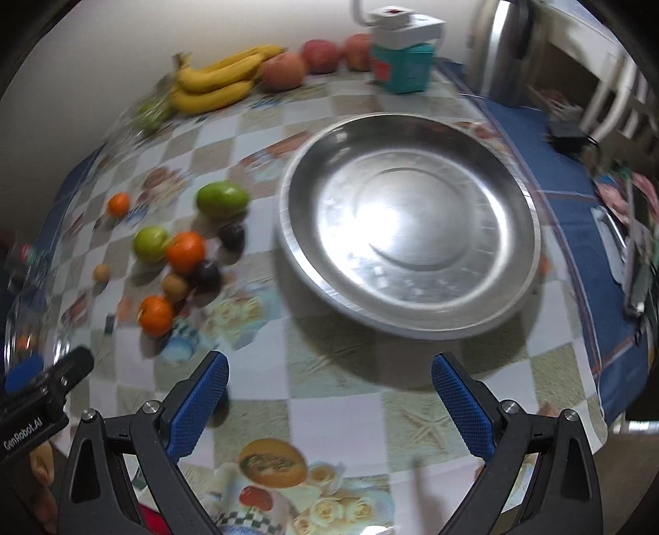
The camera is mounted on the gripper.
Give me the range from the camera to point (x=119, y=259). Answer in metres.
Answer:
0.234m
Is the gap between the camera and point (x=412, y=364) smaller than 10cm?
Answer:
nope
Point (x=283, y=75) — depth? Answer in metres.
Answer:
0.277m
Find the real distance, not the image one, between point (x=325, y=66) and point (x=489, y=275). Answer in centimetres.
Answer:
40.3cm
